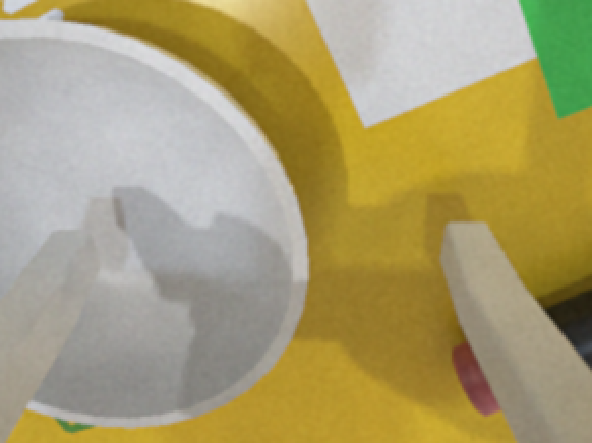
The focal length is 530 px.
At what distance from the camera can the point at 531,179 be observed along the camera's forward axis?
0.414 ft

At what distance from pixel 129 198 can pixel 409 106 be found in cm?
7.3

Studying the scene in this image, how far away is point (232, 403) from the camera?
0.172 meters

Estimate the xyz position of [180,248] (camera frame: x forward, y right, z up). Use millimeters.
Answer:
(140, -30, -6)

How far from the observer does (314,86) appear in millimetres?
119

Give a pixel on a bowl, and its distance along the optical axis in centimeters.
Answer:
(100, 165), 13.0 centimeters

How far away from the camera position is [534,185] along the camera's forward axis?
0.417 feet

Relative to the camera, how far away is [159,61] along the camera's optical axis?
88mm

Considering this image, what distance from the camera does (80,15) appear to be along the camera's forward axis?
11.5cm

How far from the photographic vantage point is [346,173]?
0.425 feet

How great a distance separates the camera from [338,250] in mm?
141

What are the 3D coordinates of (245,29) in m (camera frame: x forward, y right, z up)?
(0.114, -0.011, 0.043)
